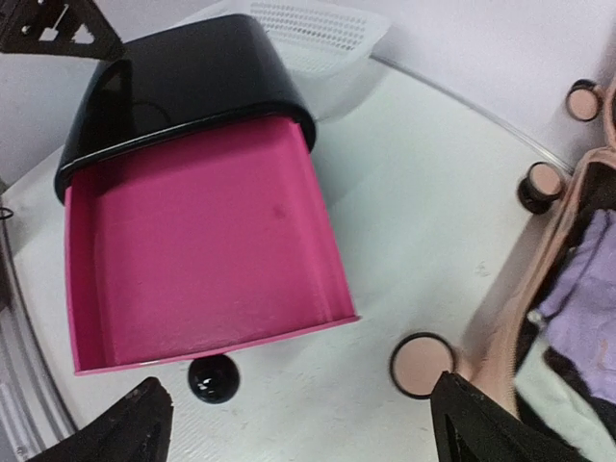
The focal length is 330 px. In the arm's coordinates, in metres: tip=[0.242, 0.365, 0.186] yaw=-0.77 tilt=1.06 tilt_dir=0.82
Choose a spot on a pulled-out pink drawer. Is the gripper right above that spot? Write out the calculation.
Pulled-out pink drawer: pixel (203, 250)
Where the gripper would land: (309, 420)
Offset right in the picture ≈ -0.066 m
Offset up in the picture ≈ 0.099 m
Picture right, in the arm's axes = (cos(yaw), sin(yaw)) = (cos(-0.77), sin(-0.77)) = (0.718, -0.696)
Picture up, in the arm's axes = (-sin(yaw), cos(yaw)) = (0.696, 0.718)
Move = offset right × picture right + offset up × picture up = -0.066 × (0.718, -0.696) + 0.099 × (0.696, 0.718) = (0.022, 0.117) m
New position = tip + move = (0.242, 0.365) + (0.022, 0.117) = (0.264, 0.482) m
Length of the move = √(0.022² + 0.117²) = 0.119 m
Lined up (within 0.02 m)? 0.119 ≥ 0.02, so no
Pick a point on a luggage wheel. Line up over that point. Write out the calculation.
Luggage wheel: pixel (421, 364)
Where the gripper would land: (309, 420)
Offset right in the picture ≈ 0.086 m
Offset up in the picture ≈ 0.035 m
Picture right, in the arm's axes = (cos(yaw), sin(yaw)) = (cos(-0.77), sin(-0.77)) = (0.718, -0.696)
Picture up, in the arm's axes = (-sin(yaw), cos(yaw)) = (0.696, 0.718)
Move = offset right × picture right + offset up × picture up = 0.086 × (0.718, -0.696) + 0.035 × (0.696, 0.718) = (0.086, -0.035) m
New position = tip + move = (0.242, 0.365) + (0.086, -0.035) = (0.328, 0.330) m
Length of the move = √(0.086² + (-0.035)²) = 0.093 m
Lined up before moving (within 0.02 m)? 0.093 ≥ 0.02, so no
